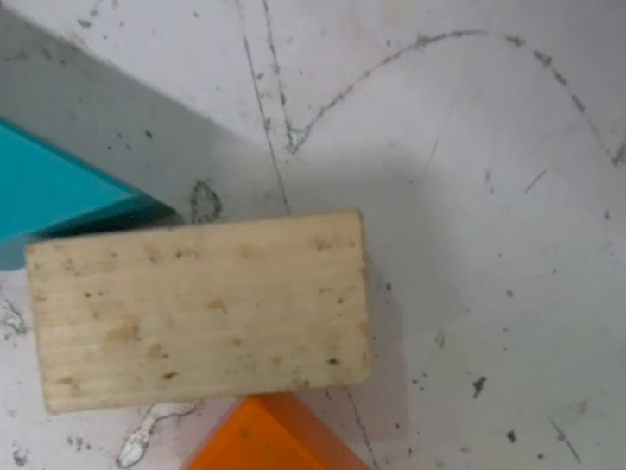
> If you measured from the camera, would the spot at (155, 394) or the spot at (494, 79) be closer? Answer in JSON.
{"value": "spot at (155, 394)"}
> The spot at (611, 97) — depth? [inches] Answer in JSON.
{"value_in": 5.3}
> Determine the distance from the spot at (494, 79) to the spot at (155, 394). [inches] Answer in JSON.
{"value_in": 3.7}
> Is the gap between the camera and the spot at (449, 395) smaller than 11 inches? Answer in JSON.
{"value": true}
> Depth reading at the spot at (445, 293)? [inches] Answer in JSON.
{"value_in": 5.2}
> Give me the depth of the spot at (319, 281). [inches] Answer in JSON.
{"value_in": 4.0}
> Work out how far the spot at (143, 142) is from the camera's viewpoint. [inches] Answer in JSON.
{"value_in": 5.2}
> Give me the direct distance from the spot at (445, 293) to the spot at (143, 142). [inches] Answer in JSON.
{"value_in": 2.9}
